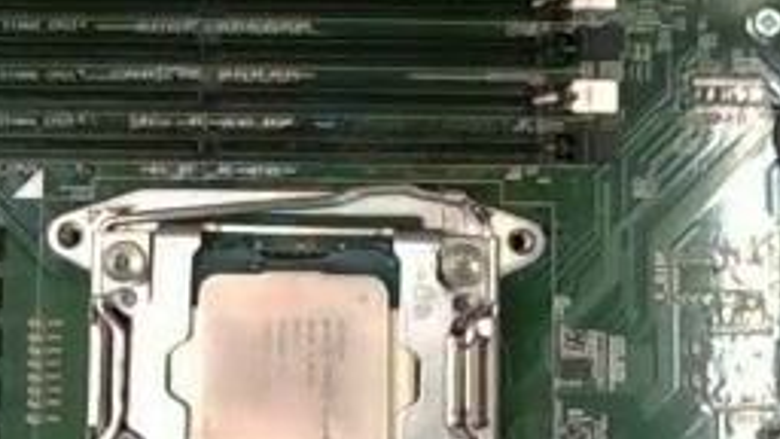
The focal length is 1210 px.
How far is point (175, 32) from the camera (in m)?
0.256
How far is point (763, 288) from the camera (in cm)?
25.1
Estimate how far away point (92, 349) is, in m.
0.246
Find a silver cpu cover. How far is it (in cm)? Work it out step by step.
Location: (303, 379)
Endpoints: (92, 376), (498, 376)
Apparent span = 498 - 92 = 406 px
True span ≈ 8.2 cm
Depth = focal length · true span / apparent span = 1210 · 8.2 / 406 = 24.4 cm
